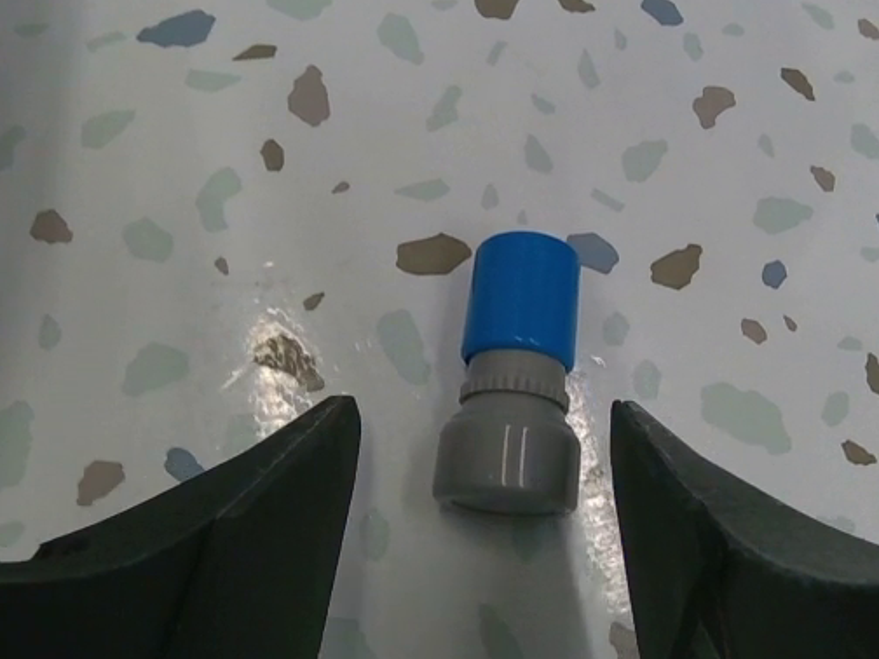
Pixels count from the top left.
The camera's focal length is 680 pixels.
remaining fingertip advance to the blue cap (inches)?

1.0 inches forward.

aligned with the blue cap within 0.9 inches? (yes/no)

yes

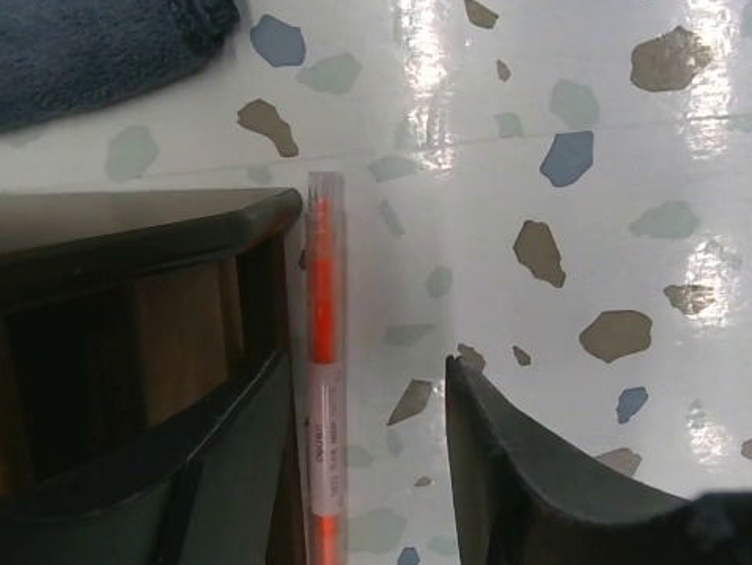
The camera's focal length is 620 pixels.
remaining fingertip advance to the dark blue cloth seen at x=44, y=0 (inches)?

2.9 inches forward.

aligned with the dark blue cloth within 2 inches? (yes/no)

no

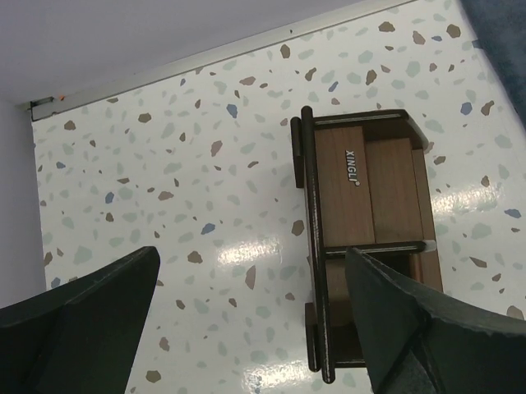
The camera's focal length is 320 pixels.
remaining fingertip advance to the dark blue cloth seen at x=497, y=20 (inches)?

12.3 inches forward.

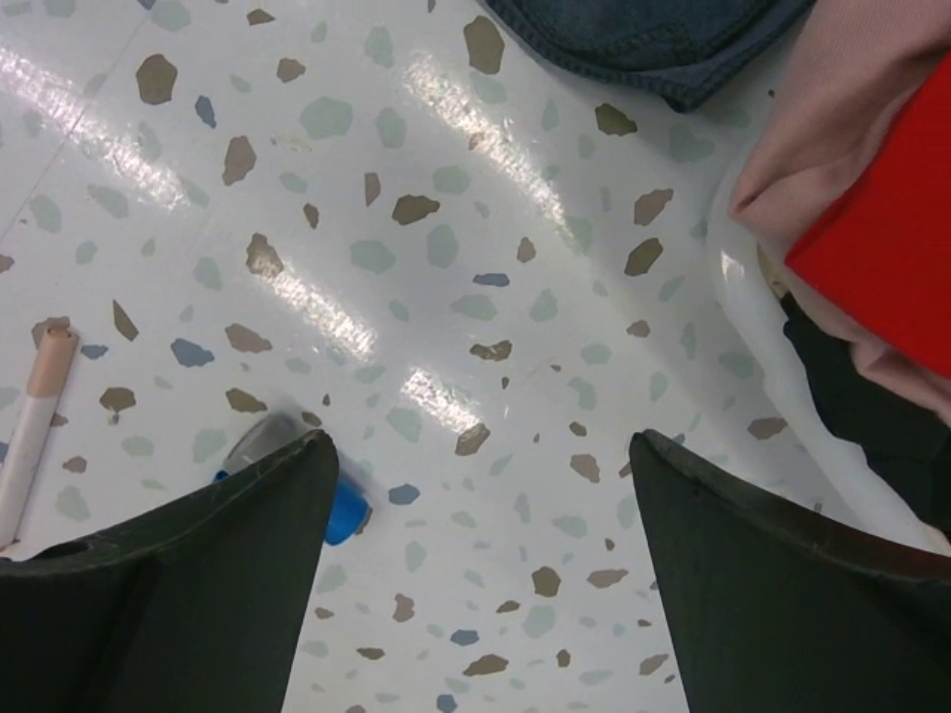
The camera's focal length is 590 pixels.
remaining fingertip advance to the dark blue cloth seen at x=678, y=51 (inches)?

5.4 inches forward.

